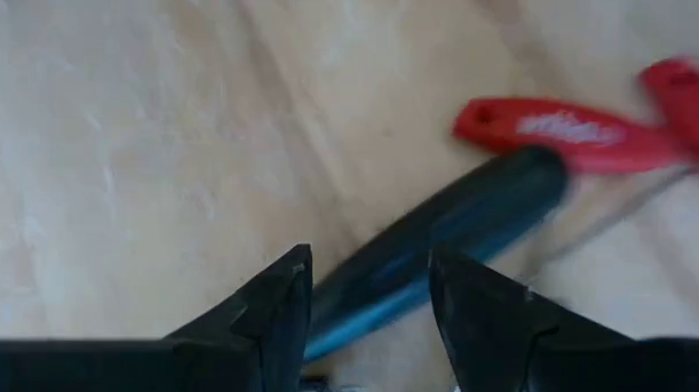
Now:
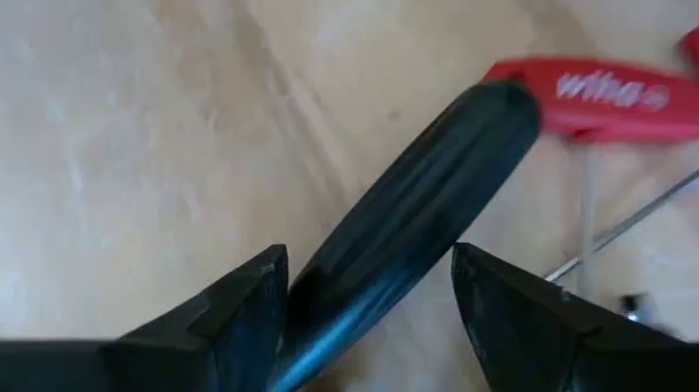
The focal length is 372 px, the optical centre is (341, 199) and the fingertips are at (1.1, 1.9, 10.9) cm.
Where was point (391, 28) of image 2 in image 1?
[387, 56]
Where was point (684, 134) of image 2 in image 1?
[629, 168]
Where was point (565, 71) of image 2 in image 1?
[530, 110]
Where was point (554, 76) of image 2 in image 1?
[520, 113]
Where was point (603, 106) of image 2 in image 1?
[558, 141]
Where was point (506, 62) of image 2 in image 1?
[479, 99]
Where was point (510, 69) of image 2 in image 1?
[482, 105]
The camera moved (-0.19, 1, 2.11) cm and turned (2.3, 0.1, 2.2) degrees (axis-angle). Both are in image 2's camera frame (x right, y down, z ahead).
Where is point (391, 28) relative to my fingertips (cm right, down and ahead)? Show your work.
Same point in image 1: (387, 56)
Lens distortion: small
Corrected for the turn = (387, 56) rotated by (-2.3, -0.1, -2.2) degrees = (381, 71)
Parallax in y = 71 - 28 = 43 px
Pixels from centre = 71 - 199 = -128 px
Depth = (focal length × move down - pixels from centre × move ahead) / parallax = (372 × 1 - (-128) × 2.11) / 43 = (372 - (-270.08)) / 43 = 642.08 / 43 = 14.9 cm
Right of the camera = (x - centre x) × depth / focal length = (391 - 341) × 14.9 / 372 = 2.0 cm
Down from the camera = (y - centre y) × depth / focal length = (28 - 199) × 14.9 / 372 = -6.8 cm
From the fingertips = (right, down, depth) - fingertips = (2.0, -6.8, 14.9) - (1.1, 1.9, 10.9) = (0.9, -8.7, 4.0) cm
Between the fingers? no
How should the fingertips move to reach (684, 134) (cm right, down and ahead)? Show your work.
Same point in image 1: (629, 168)
Lens distortion: small
Corrected for the turn = (629, 168) rotated by (-2.3, -0.1, -2.2) degrees = (626, 172)
Parallax in x = 626 - 684 = -58 px
Pixels from centre = 626 - 341 = 285 px
Depth = (focal length × move right - pixels from centre × move ahead) / parallax = (372 × (-0.19) - 285 × 2.11) / (-58) = (-70.68 - 601.35) / (-58) = -672.03 / (-58) = 11.6 cm
Right of the camera = (x - centre x) × depth / focal length = (684 - 341) × 11.6 / 372 = 10.7 cm
Down from the camera = (y - centre y) × depth / focal length = (134 - 199) × 11.6 / 372 = -2.0 cm
From the fingertips = (right, down, depth) - fingertips = (10.7, -2.0, 11.6) - (1.1, 1.9, 10.9) = (9.6, -3.9, 0.7) cm
Between the fingers? no
